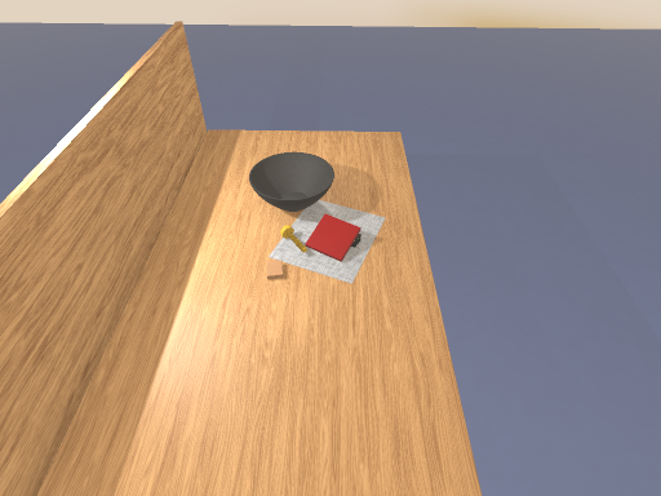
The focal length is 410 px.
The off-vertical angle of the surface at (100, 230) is 0°.
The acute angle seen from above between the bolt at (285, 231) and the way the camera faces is 36°.
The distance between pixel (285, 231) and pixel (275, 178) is 23.6 cm.
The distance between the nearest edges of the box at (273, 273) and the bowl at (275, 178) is 16.2 cm.
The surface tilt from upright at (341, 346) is 90°.
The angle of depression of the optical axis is 44°.
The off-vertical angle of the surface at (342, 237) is 71°.
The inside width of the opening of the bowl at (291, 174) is 24.3 cm.
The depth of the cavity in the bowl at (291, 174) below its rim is 9.8 cm.
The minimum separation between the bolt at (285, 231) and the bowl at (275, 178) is 4.9 cm.
